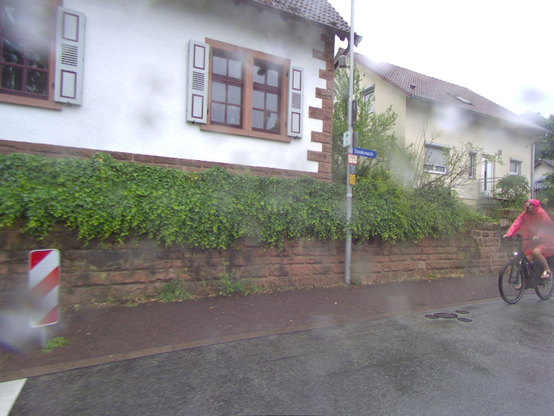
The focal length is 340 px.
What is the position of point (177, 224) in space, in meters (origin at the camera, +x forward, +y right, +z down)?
(5.69, -1.64, 0.26)

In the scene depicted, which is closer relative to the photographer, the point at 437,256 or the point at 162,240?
the point at 162,240

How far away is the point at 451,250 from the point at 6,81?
10.3m

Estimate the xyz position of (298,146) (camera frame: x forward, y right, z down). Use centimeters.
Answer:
(907, 58, -158)

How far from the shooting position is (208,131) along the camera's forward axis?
8070mm

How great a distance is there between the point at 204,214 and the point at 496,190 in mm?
15483

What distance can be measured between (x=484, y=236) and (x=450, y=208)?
1653 millimetres

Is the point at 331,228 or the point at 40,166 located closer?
the point at 40,166

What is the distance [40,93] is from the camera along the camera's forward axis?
6.73m

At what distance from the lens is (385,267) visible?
24.8ft

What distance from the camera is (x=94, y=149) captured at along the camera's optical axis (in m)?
5.37

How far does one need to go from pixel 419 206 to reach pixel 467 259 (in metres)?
2.33

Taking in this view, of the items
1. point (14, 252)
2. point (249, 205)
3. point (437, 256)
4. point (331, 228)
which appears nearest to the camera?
point (14, 252)

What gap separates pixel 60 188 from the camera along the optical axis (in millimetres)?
5032

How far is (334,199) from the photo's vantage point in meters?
7.06

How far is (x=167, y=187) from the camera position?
5.64 meters

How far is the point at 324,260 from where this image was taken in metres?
6.93

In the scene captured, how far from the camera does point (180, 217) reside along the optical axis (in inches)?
225

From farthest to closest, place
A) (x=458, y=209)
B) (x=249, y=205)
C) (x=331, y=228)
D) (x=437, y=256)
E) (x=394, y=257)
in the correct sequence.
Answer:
(x=458, y=209) → (x=437, y=256) → (x=394, y=257) → (x=331, y=228) → (x=249, y=205)

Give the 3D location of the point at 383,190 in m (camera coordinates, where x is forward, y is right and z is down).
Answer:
(7.83, 2.47, -0.39)

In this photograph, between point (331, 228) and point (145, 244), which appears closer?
point (145, 244)

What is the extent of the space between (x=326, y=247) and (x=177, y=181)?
3.23 metres

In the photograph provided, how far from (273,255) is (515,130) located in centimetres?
1855
